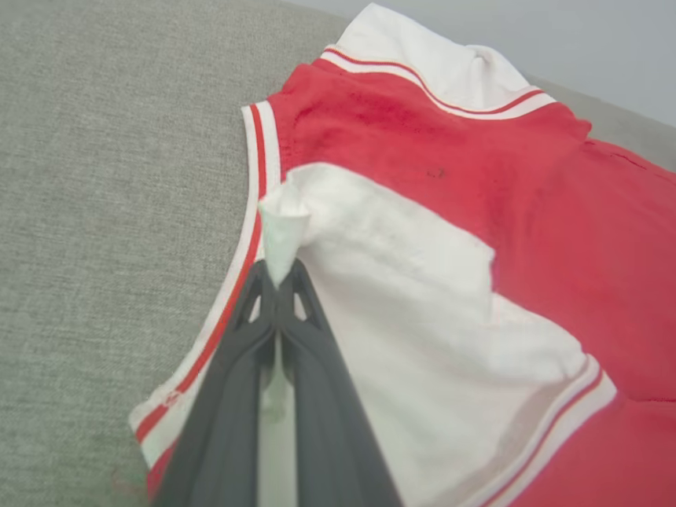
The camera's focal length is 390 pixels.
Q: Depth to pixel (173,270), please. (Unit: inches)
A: ~5.6 in
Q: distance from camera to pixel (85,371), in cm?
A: ~11.6 cm
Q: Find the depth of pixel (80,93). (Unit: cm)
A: ~17.2 cm
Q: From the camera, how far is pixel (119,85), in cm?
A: ~18.3 cm
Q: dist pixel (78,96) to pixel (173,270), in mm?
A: ~107 mm
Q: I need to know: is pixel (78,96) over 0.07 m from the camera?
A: yes
